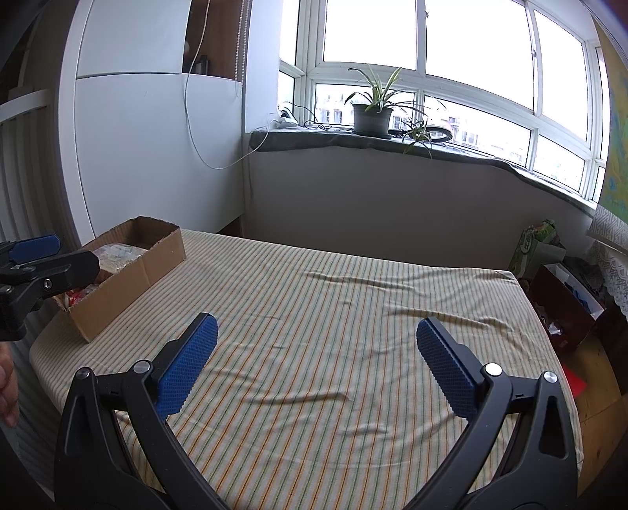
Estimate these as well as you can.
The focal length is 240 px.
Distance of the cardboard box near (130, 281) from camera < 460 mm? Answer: yes
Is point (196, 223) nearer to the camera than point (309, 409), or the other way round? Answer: Closer: point (309, 409)
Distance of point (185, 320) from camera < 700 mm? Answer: yes
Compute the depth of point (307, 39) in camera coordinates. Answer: Maybe 1089 mm.
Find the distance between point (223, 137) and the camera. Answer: Around 688 mm.
